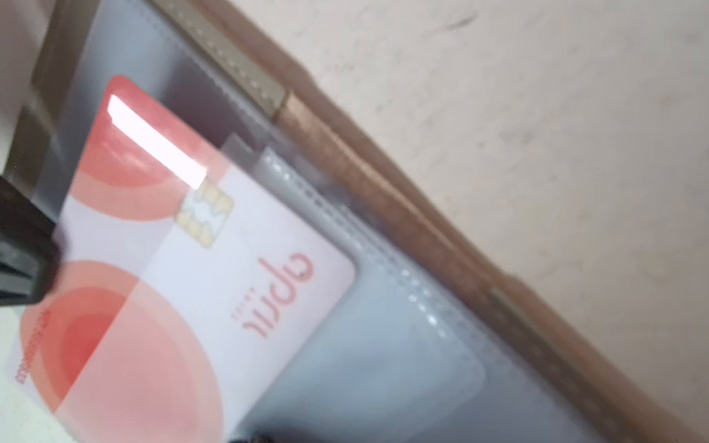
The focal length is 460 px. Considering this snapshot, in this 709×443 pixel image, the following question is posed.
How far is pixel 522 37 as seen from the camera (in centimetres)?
6.6

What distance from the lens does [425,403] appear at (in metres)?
0.08

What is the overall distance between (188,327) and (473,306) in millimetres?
52

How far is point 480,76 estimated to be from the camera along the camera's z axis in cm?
6.9

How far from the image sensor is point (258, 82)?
78 mm

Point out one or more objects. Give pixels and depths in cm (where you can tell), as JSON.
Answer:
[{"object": "half-out pale credit card", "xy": [188, 291], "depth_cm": 8.5}, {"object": "clear sleeve", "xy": [401, 361]}]

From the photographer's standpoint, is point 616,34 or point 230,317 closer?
point 616,34

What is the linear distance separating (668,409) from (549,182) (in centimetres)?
3.2

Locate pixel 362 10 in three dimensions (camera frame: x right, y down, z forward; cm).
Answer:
(0.1, -3.1, 7.2)

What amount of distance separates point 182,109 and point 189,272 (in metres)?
0.03

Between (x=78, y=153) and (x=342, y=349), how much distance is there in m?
0.07

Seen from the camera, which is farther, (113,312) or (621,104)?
(113,312)

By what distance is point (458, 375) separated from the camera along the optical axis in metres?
0.08

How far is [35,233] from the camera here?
8.5 centimetres

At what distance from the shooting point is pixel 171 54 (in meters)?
0.08

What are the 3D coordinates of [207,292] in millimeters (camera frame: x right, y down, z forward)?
(-28, 13, 85)

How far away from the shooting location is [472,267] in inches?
3.01
